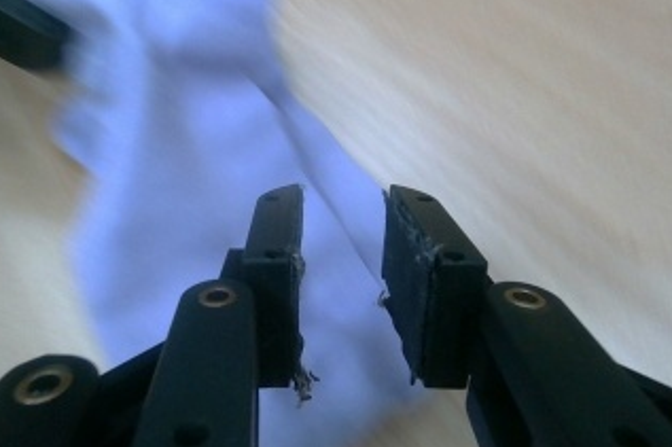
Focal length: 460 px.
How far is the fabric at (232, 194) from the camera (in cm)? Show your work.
True span: about 11.3 cm
Edges: (77, 229), (359, 167)
Span in pixels = sqrt((359 - 77)^2 + (229 - 167)^2) = 289 px
Distance = focal length * true span / span in pixels = 460 * 11.3 / 289 = 18.0 cm
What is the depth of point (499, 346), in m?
0.064
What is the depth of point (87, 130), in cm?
19.3
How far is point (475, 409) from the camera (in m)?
0.073
